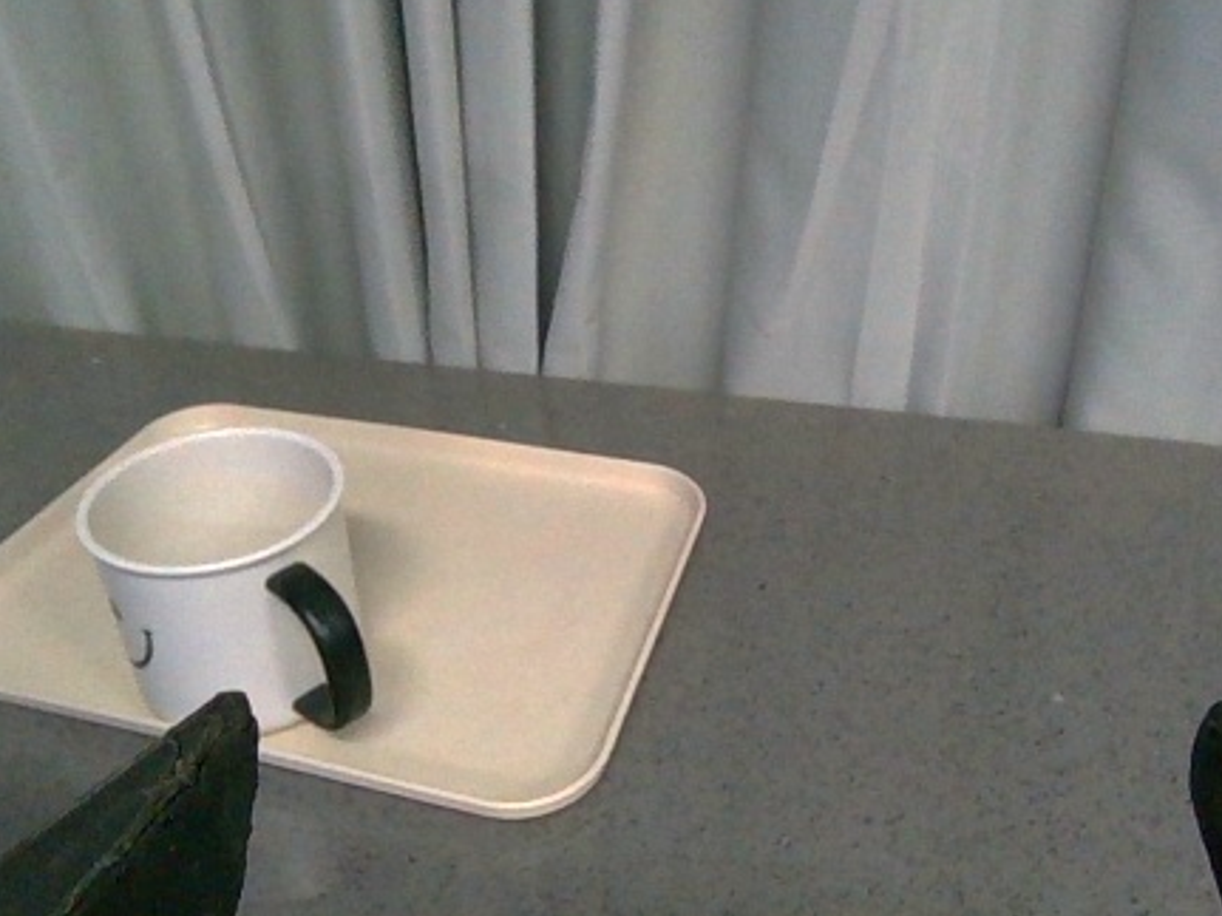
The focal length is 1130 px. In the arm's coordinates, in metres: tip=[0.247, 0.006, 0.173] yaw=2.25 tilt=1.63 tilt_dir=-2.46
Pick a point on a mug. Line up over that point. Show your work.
Mug: pixel (214, 534)
Where the gripper would land: below the picture
Gap right in the picture ≈ -0.183 m
Gap up in the picture ≈ 0.318 m
Picture right, in the arm's axes = (cos(yaw), sin(yaw)) = (cos(2.25), sin(2.25)) = (-0.628, 0.778)
Picture up, in the arm's axes = (-sin(yaw), cos(yaw)) = (-0.778, -0.628)
Move = gap right * picture right + gap up * picture up = -0.183 * (-0.628, 0.778) + 0.318 * (-0.778, -0.628) = (-0.132, -0.342) m
Target = tip + move = (0.247, 0.006) + (-0.132, -0.342) = (0.115, -0.336) m
Distance to move = sqrt((-0.132)^2 + (-0.342)^2) = 0.367 m
Lined up to begin with (within 0.02 m)? 0.367 >= 0.02, so no
